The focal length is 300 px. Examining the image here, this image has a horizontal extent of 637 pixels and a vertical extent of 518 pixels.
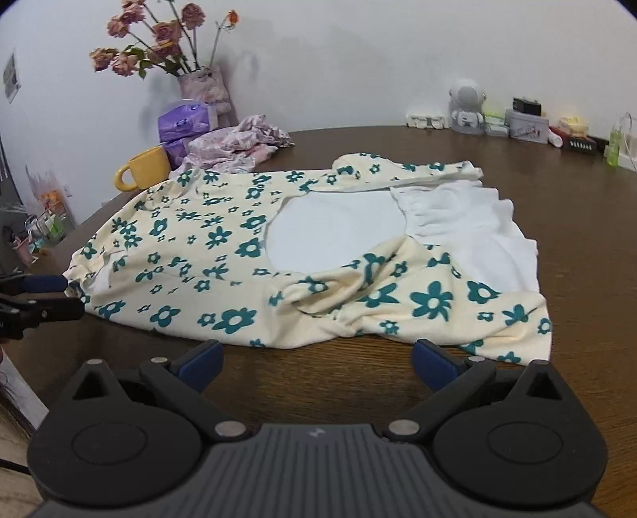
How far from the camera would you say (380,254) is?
20.7 centimetres

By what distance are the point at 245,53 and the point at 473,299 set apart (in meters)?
0.842

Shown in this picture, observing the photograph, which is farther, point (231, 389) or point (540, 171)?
point (540, 171)

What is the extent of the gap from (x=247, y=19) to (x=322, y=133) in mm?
417

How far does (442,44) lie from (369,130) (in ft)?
0.993

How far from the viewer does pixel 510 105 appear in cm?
54.7

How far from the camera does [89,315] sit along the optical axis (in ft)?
0.828

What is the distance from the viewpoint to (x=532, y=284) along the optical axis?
0.191m

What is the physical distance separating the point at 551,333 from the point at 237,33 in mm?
924

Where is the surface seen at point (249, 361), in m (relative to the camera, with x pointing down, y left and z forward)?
(0.061, 0.047, 0.190)

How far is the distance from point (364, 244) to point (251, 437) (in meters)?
0.232

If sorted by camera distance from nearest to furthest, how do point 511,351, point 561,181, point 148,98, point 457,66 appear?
point 511,351 < point 561,181 < point 457,66 < point 148,98

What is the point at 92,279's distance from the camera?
0.300 meters

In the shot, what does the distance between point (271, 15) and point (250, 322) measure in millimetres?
797

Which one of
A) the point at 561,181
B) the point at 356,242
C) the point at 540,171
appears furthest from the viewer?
the point at 540,171

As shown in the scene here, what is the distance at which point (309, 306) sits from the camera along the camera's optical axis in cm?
19.8

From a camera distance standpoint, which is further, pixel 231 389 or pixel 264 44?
pixel 264 44

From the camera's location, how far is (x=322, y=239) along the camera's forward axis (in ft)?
0.949

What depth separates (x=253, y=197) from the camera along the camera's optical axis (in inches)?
15.70

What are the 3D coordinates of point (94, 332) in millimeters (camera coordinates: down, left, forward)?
(62, 224, 231)

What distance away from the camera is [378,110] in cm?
67.6

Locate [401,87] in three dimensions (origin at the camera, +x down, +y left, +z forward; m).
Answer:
(-0.452, -0.203, 0.621)
